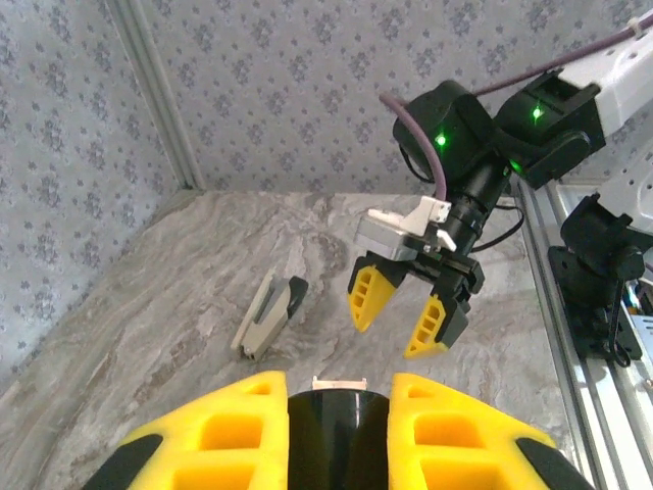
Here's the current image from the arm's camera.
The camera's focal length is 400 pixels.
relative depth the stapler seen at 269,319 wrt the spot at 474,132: 21.6 cm
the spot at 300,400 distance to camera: 7.5 cm
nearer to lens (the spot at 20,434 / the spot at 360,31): the spot at 20,434
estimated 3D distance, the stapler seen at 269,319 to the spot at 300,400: 48.8 cm
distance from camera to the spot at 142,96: 80.0 cm
